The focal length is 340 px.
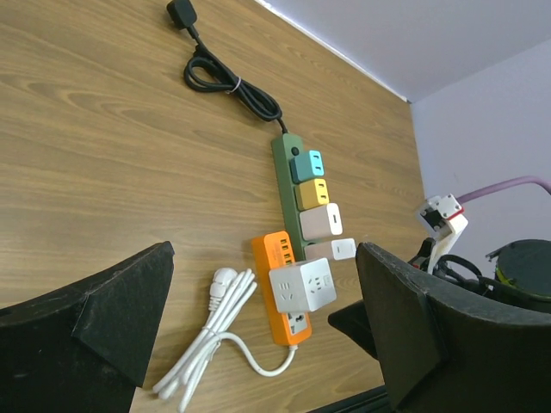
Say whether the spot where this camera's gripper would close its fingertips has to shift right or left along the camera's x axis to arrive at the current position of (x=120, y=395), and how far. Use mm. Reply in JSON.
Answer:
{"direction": "left", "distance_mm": 42}

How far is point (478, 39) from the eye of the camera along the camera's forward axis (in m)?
0.78

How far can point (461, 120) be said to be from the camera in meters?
0.90

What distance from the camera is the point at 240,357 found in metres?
0.44

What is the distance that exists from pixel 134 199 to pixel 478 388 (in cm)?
38.6

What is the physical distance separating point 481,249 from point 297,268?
2.028ft

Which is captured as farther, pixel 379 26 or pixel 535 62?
pixel 535 62

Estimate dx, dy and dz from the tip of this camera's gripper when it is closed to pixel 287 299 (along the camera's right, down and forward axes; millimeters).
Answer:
(19, 98, 284)

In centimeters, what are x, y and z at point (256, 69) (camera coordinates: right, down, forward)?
(-3.6, -24.5, 57.9)

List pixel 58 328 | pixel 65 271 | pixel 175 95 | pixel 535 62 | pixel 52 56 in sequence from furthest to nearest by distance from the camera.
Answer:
pixel 535 62 → pixel 175 95 → pixel 52 56 → pixel 65 271 → pixel 58 328

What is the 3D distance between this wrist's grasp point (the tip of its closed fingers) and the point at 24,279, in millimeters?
279

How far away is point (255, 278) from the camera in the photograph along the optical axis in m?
0.48

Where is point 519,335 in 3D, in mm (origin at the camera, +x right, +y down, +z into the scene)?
(37, 19, 51)

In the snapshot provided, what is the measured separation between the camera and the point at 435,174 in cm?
92.9

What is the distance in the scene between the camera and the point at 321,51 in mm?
729

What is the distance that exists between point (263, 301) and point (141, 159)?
0.826ft

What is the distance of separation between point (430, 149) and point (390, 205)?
0.29 metres

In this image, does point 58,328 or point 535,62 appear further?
point 535,62

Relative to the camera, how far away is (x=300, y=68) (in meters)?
0.67

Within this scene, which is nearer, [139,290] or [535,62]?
[139,290]

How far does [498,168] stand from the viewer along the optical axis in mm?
818

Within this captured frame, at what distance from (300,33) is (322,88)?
0.399ft

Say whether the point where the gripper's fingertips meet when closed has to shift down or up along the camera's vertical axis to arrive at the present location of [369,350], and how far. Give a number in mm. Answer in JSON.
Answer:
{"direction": "down", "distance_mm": 131}

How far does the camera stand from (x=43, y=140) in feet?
1.11

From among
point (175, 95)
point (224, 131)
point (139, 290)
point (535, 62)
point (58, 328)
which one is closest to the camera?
point (58, 328)

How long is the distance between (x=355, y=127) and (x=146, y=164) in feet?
1.63

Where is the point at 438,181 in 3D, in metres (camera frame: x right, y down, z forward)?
(0.440, -0.081, 0.918)
